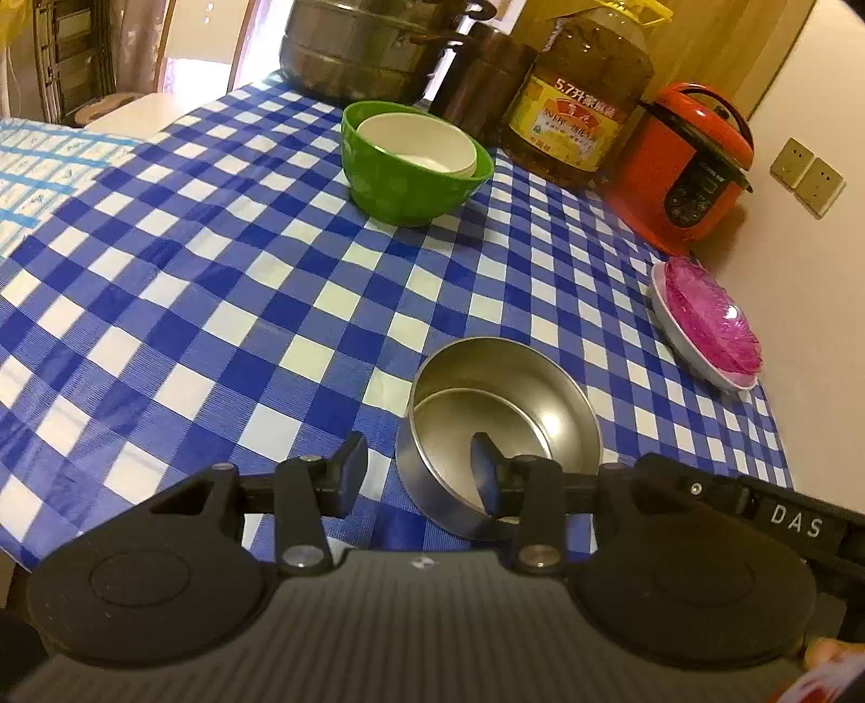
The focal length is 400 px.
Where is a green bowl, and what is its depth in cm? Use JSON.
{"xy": [400, 195], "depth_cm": 32.4}
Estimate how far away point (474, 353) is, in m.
0.221
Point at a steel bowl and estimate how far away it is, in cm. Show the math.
Position in the image: (514, 400)
Opposite edges: (404, 487), (569, 375)
Size in pixels = √((569 − 404)² + (487 − 375)²) = 199 px
Real size ≈ 10.9 cm
Distance from the camera = focal length × real size ÷ size in pixels = 400 × 10.9 ÷ 199 = 21.9 cm
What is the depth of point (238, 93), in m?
0.438
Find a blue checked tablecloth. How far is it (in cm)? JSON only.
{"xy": [217, 303], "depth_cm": 23.9}
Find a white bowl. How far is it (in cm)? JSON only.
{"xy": [417, 141], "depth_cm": 37.7}
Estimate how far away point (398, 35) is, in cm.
42.5
